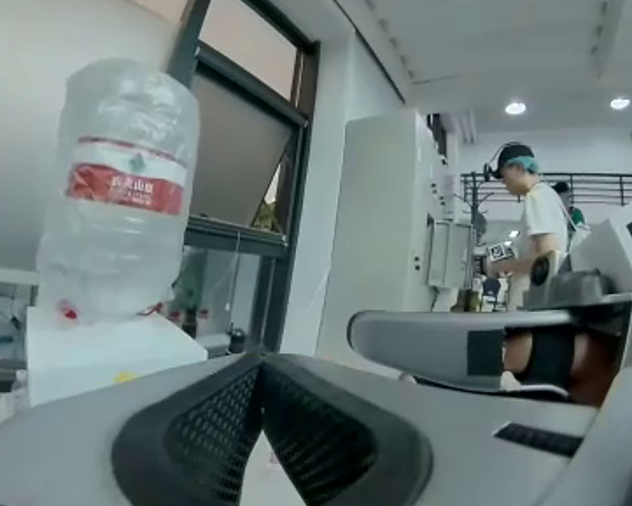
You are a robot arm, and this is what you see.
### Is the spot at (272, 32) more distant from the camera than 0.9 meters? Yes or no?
yes

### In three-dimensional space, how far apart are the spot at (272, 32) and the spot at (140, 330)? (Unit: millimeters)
1829 millimeters

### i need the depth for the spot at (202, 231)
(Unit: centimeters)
109.8 centimeters

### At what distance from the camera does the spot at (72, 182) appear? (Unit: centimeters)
28.3 centimeters

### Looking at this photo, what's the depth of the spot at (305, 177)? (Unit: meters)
1.586 meters

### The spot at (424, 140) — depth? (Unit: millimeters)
1371 millimeters

